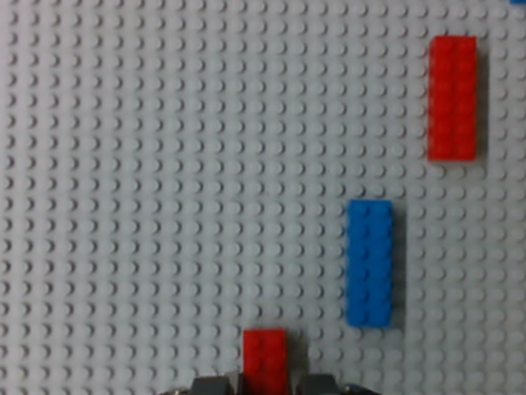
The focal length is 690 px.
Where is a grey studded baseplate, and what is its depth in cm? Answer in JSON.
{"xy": [57, 153], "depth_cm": 26.5}
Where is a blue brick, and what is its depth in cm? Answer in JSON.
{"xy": [367, 261], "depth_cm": 26.0}
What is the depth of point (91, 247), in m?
0.263
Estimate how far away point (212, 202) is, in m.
0.266
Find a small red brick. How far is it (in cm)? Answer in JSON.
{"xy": [266, 357], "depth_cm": 25.6}
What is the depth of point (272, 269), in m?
0.266
